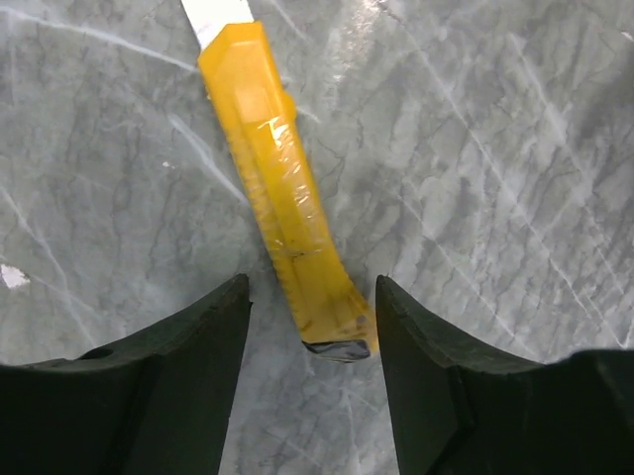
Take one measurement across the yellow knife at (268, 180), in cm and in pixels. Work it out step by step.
Actual size ≈ 2.2 cm
Endpoints: (246, 189), (307, 166)
Apparent size = √((307 - 246)² + (189 - 166)²) = 65 px
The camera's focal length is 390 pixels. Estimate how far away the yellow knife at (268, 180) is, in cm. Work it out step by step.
Depth = focal length × actual size / apparent size = 390 × 2.2 / 65 = 13.2 cm
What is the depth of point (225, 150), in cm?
13.3
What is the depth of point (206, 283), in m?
0.150
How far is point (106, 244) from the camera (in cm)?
13.9
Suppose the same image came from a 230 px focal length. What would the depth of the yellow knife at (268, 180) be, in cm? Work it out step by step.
Depth = focal length × actual size / apparent size = 230 × 2.2 / 65 = 7.8 cm
